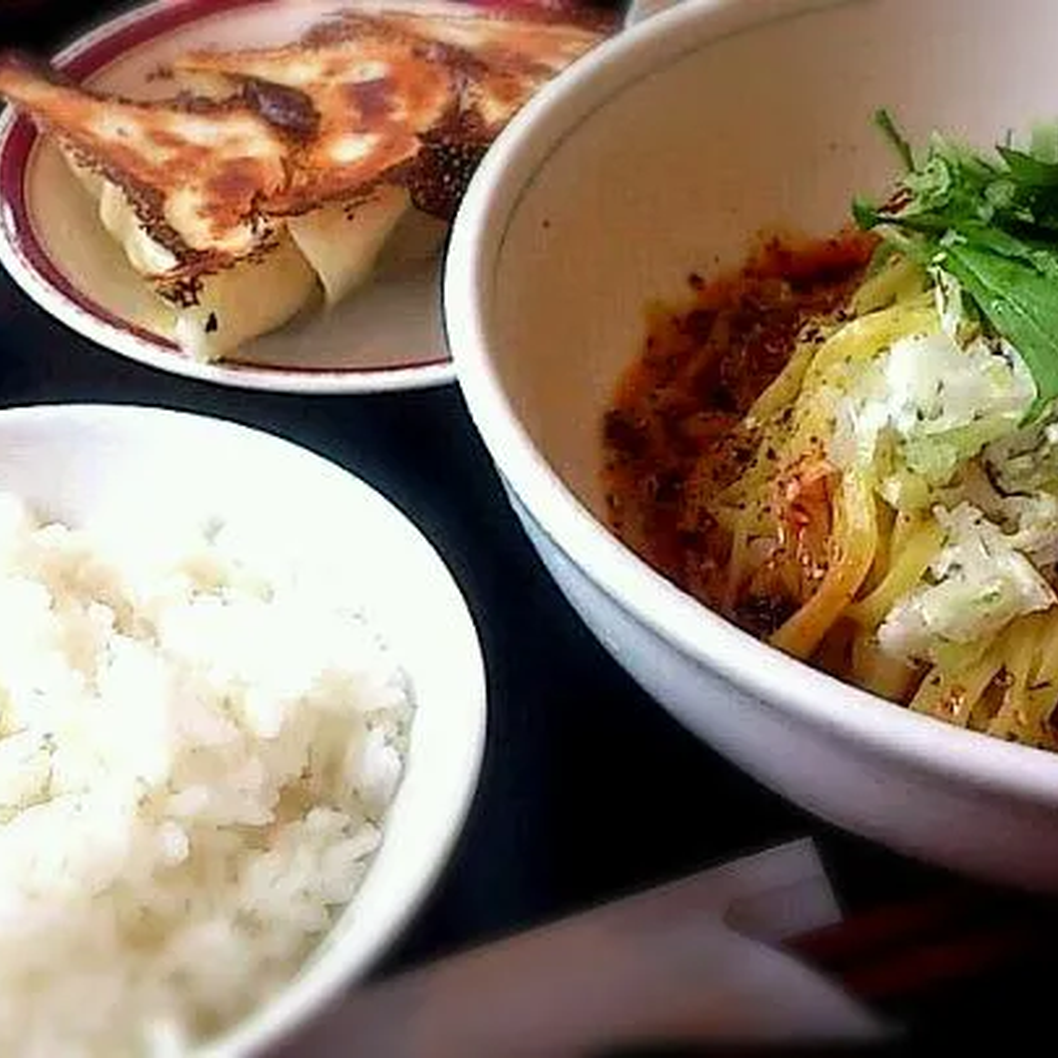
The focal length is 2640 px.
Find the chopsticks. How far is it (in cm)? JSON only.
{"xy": [926, 944], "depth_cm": 42.9}
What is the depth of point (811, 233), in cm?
56.0
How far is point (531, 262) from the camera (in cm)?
50.0
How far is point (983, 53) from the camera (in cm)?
56.0
